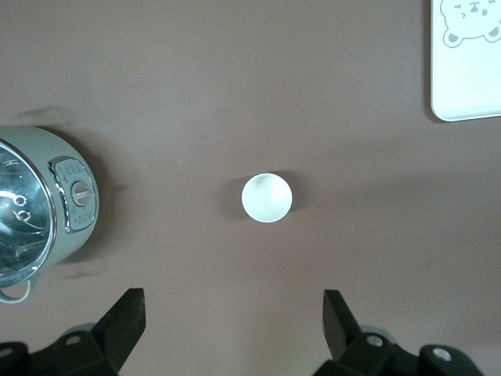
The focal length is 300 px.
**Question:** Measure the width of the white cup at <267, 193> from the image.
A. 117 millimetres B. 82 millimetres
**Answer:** B. 82 millimetres

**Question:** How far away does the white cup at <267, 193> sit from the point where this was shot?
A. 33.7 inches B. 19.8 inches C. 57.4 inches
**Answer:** B. 19.8 inches

